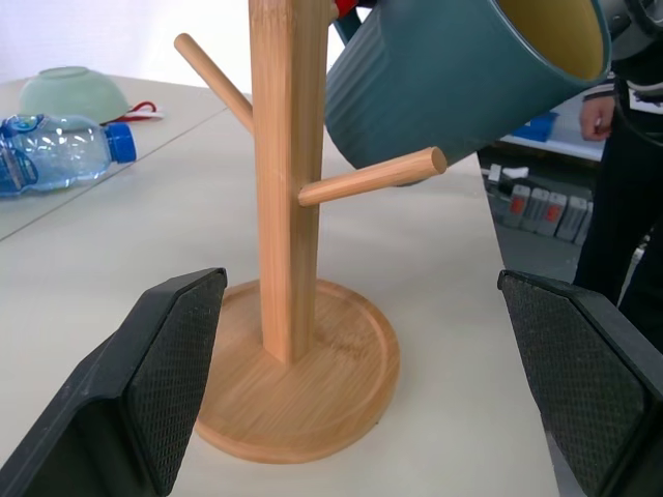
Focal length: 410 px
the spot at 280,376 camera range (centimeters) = 21
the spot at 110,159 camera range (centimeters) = 41
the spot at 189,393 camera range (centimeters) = 8
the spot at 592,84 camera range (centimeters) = 15
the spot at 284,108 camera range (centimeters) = 15
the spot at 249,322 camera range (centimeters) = 24
